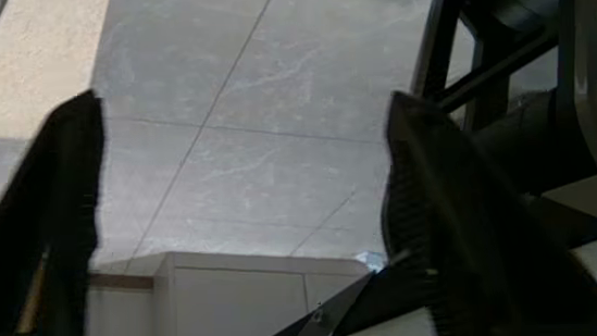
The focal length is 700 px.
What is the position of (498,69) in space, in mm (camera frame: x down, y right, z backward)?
(-71, 140, -530)

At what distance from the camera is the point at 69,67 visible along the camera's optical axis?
0.691 feet

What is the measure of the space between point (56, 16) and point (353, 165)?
1.916 metres

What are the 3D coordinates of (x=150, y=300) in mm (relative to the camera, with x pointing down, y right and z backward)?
(496, -560, -2594)

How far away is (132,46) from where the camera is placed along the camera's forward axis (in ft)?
5.029

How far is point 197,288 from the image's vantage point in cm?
248.6

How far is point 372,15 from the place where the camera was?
1.523 m

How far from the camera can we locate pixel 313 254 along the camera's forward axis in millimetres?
2677

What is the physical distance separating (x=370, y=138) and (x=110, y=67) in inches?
29.53

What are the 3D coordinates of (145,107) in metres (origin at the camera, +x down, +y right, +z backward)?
(-0.154, -0.392, -1.741)

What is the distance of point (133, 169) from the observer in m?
2.011

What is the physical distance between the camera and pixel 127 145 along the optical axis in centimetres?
188.9

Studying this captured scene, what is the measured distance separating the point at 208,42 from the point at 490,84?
3.581 feet

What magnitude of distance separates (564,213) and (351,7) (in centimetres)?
118.3

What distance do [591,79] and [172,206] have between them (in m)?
1.879

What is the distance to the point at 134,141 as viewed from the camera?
6.170ft

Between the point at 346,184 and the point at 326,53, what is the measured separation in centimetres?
65.7

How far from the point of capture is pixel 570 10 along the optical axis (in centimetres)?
49.6
